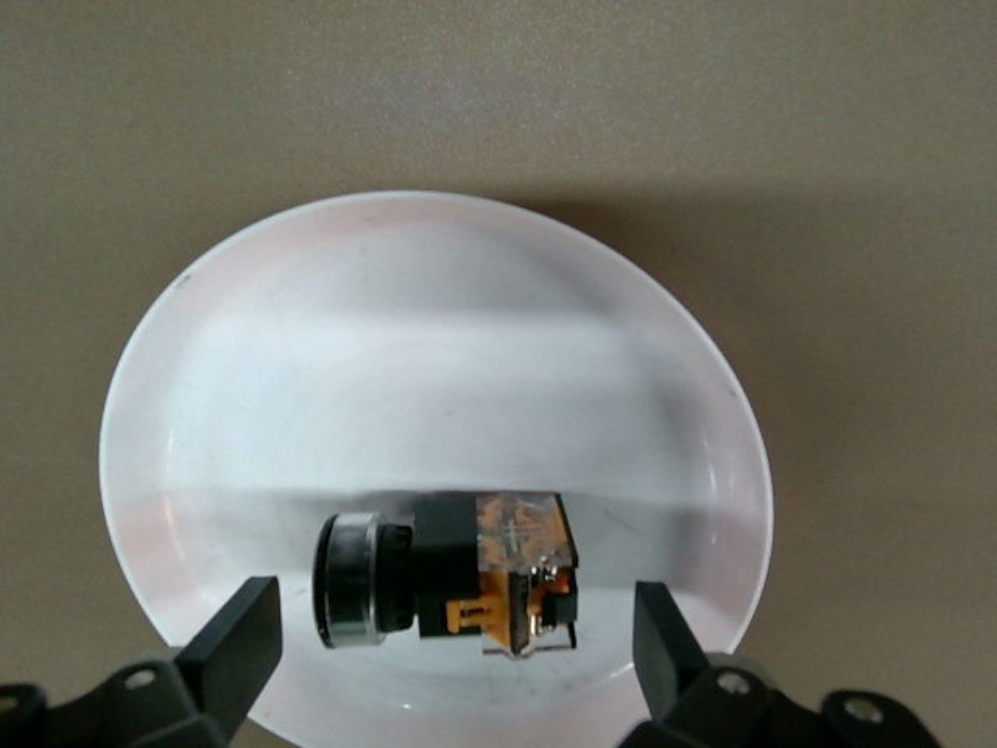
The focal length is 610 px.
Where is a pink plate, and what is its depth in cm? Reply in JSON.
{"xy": [388, 314], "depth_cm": 16.4}
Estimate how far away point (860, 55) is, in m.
0.137
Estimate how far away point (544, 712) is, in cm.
19.8
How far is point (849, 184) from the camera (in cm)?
14.6
